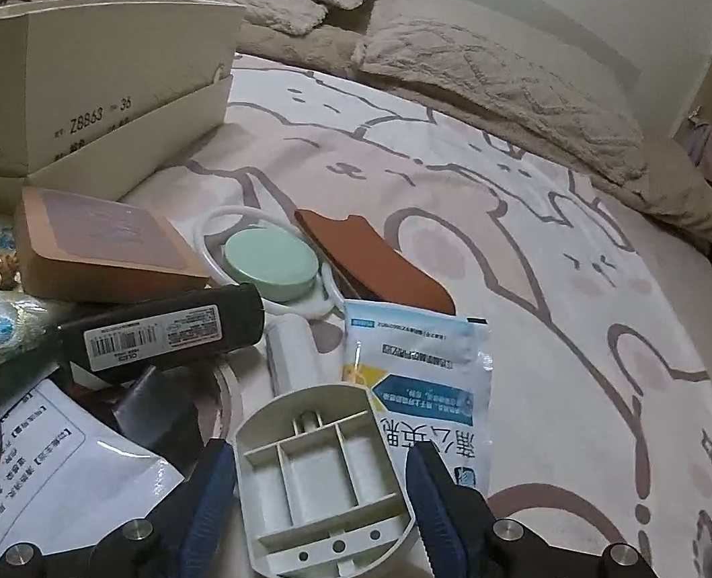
how much further is the spot at pixel (x=324, y=123) than the spot at pixel (x=651, y=525) from the cam
Report lengths in metres. Reply in plain English.
0.286 m behind.

how much further is the spot at pixel (x=323, y=189) than the divided plastic tray at (x=327, y=498) from the cam
Report lengths in metres. Reply in plain English.
0.204 m behind.

how much further is the spot at pixel (x=579, y=227) than the spot at pixel (x=673, y=355) from the cam
Report lengths in metres. Reply in plain English.
0.158 m behind.

